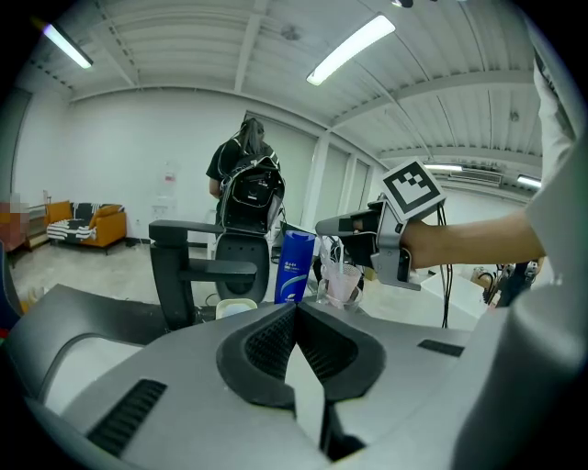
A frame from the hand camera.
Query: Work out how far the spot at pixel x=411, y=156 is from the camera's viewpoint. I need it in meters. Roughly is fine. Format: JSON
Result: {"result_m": 2.4}
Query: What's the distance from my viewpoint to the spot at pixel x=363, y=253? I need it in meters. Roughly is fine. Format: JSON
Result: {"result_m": 0.2}
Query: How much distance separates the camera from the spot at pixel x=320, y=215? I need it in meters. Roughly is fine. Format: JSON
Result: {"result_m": 3.3}
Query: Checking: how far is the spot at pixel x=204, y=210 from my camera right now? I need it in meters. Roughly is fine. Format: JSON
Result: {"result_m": 2.1}
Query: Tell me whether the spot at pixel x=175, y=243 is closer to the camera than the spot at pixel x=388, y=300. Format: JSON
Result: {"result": true}
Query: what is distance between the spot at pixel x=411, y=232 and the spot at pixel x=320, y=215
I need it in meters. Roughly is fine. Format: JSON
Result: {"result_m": 3.2}
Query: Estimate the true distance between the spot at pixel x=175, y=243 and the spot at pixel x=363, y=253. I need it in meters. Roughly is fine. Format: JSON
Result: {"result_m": 0.3}
